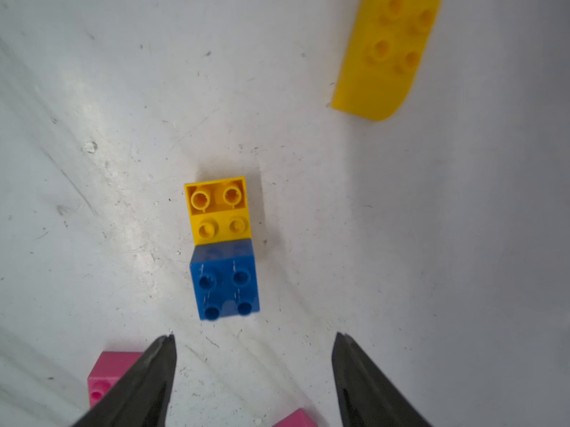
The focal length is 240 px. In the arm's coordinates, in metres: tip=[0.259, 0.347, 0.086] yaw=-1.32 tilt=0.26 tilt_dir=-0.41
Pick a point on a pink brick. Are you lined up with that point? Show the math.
Pink brick: pixel (112, 363)
Spot straight below the gripper: (247, 309)
Error right in the image ≈ -0.084 m
Error up in the image ≈ -0.058 m
Image right, in the arm's axes = (cos(yaw), sin(yaw)) = (cos(-1.32), sin(-1.32)) = (0.248, -0.969)
Image up, in the arm's axes = (-sin(yaw), cos(yaw)) = (0.969, 0.248)
Move = error right × image right + error up × image up = -0.084 × (0.248, -0.969) + (-0.058) × (0.969, 0.248) = (-0.077, 0.067) m
Target = tip + move = (0.259, 0.347) + (-0.077, 0.067) = (0.182, 0.414) m
Distance to move = √((-0.077)² + 0.067²) = 0.102 m
Lined up (within 0.02 m)? 0.102 ≥ 0.02, so no
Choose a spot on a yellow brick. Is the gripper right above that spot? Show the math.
Yellow brick: pixel (217, 199)
Spot straight below the gripper: (247, 309)
Error right in the image ≈ -0.013 m
Error up in the image ≈ 0.048 m
Image right, in the arm's axes = (cos(yaw), sin(yaw)) = (cos(-1.32), sin(-1.32)) = (0.248, -0.969)
Image up, in the arm's axes = (-sin(yaw), cos(yaw)) = (0.969, 0.248)
Move = error right × image right + error up × image up = -0.013 × (0.248, -0.969) + 0.048 × (0.969, 0.248) = (0.043, 0.025) m
Target = tip + move = (0.259, 0.347) + (0.043, 0.025) = (0.302, 0.372) m
Distance to move = √(0.043² + 0.025²) = 0.050 m
Lined up (within 0.02 m)? 0.050 ≥ 0.02, so no
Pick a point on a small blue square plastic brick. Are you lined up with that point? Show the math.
Small blue square plastic brick: pixel (222, 263)
Spot straight below the gripper: (247, 309)
Error right in the image ≈ -0.012 m
Error up in the image ≈ 0.023 m
Image right, in the arm's axes = (cos(yaw), sin(yaw)) = (cos(-1.32), sin(-1.32)) = (0.248, -0.969)
Image up, in the arm's axes = (-sin(yaw), cos(yaw)) = (0.969, 0.248)
Move = error right × image right + error up × image up = -0.012 × (0.248, -0.969) + 0.023 × (0.969, 0.248) = (0.019, 0.017) m
Target = tip + move = (0.259, 0.347) + (0.019, 0.017) = (0.278, 0.364) m
Distance to move = √(0.019² + 0.017²) = 0.025 m
Lined up (within 0.02 m)? 0.025 ≥ 0.02, so no
